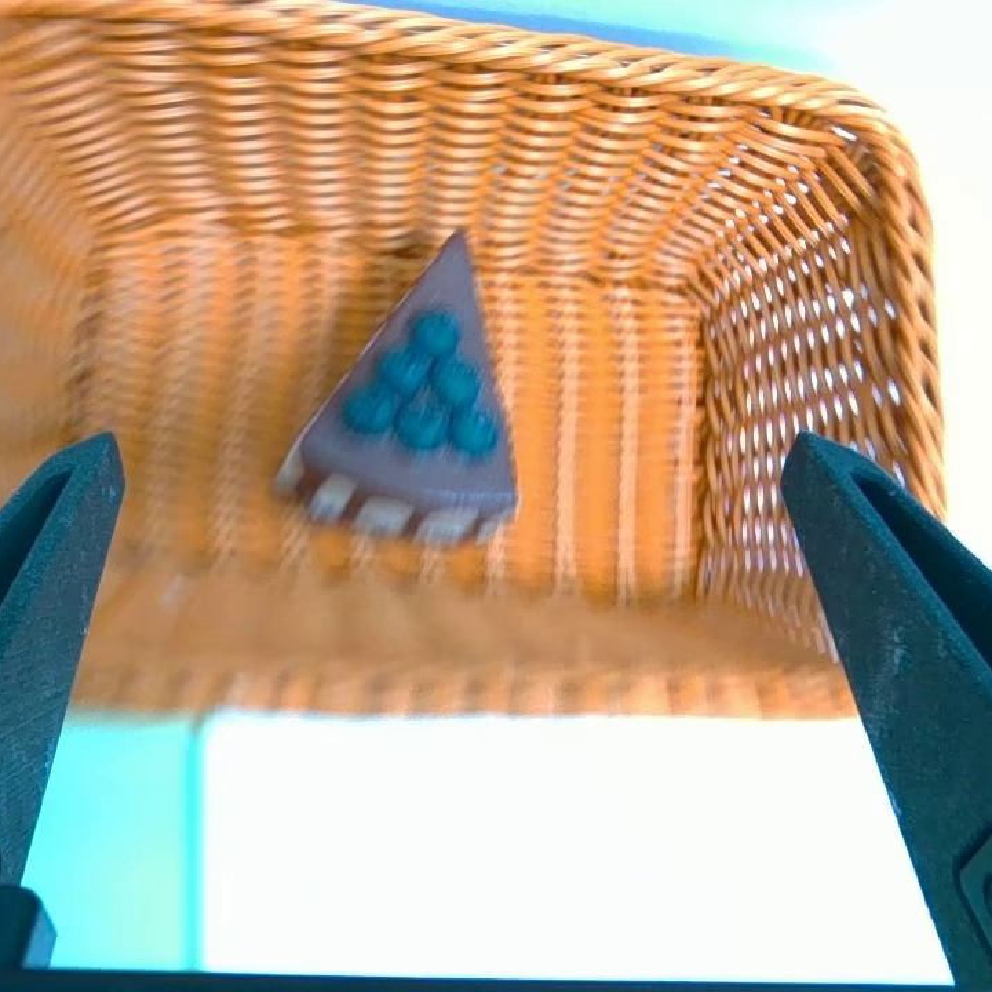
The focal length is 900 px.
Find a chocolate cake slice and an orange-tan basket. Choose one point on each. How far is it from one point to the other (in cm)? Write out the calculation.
Chocolate cake slice: pixel (398, 463), depth ≈ 26.1 cm
Orange-tan basket: pixel (196, 167), depth ≈ 29.9 cm
Offset across the image ≈ 12.1 cm
Depth offset = 29.9 - 26.1 = 3.8 cm
Total distance = √(offset across the image² + depth offset²) = √(12.1² + 3.8²) = 12.7 cm
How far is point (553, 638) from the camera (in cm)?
26.3
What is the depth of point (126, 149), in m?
0.289
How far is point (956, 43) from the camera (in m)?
0.293
